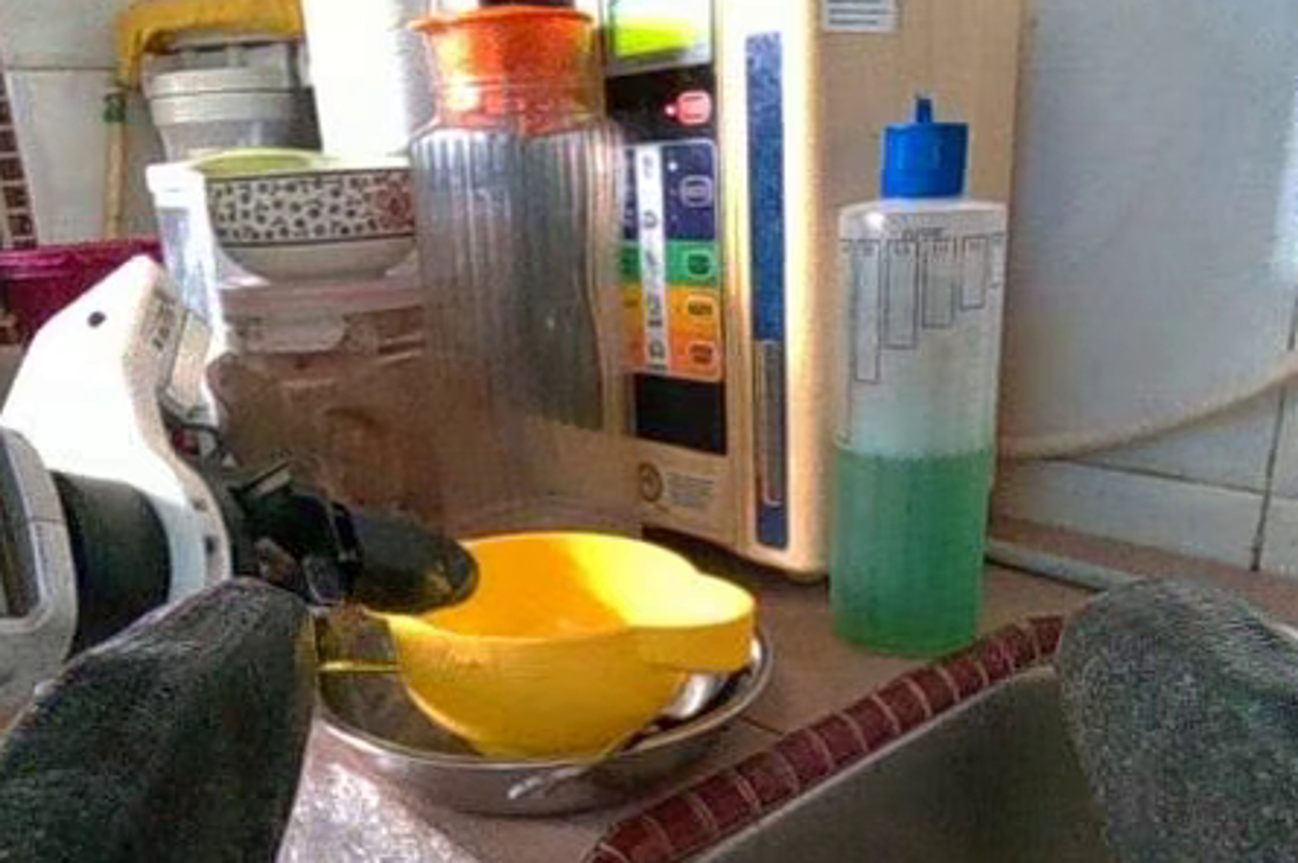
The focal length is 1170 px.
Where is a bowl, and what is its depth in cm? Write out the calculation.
Pixel: (293, 211)
Endpoints: (211, 214), (412, 214)
Size in the image = 412 - 211 = 201 px
Physical size ≈ 9.2 cm
Distance from the camera = focal length * physical size / size in the image = 1170 * 9.2 / 201 = 53.6 cm
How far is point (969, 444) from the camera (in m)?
0.439
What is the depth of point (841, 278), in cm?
44.0
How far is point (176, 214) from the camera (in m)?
0.621
